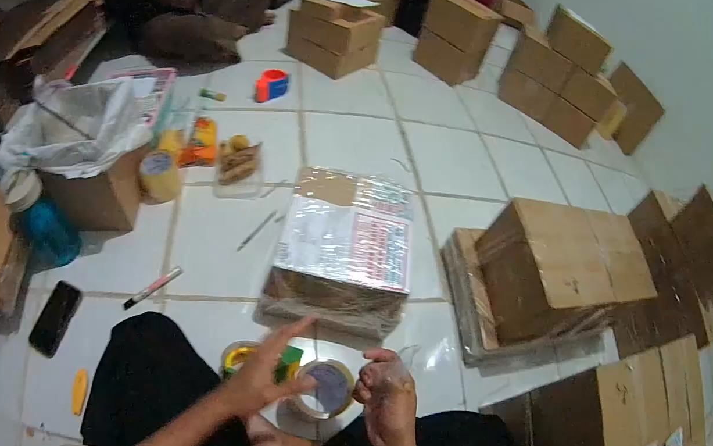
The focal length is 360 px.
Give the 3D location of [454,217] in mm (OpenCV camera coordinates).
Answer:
(265, -18, 938)

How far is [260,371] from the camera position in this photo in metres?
0.36

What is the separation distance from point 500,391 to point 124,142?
93.2cm

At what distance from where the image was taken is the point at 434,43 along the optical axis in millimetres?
1257

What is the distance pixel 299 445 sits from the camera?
1.636 feet

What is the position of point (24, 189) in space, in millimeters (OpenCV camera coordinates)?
(-586, -81, 437)

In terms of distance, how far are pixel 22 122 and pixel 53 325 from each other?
17.23 inches

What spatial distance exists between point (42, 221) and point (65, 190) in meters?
0.09

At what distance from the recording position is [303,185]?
65.3cm

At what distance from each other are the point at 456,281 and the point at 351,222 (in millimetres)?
312

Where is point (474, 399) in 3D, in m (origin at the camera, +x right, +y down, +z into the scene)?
(0.265, 0.357, 0.664)

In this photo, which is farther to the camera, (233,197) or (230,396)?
(233,197)

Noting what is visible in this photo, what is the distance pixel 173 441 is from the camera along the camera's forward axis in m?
0.31

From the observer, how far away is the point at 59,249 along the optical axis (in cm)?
56.6

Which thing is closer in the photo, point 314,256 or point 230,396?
point 230,396

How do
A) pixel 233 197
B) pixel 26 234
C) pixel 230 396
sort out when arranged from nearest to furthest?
pixel 230 396 → pixel 26 234 → pixel 233 197

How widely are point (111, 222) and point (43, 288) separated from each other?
0.23 m

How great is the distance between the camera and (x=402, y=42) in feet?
4.49

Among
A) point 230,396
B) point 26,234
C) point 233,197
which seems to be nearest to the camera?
point 230,396

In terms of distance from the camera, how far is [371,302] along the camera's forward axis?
1.894 feet

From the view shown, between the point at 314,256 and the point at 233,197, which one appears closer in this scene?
the point at 314,256

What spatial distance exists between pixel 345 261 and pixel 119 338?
15.26 inches

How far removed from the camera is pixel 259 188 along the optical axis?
32.66 inches
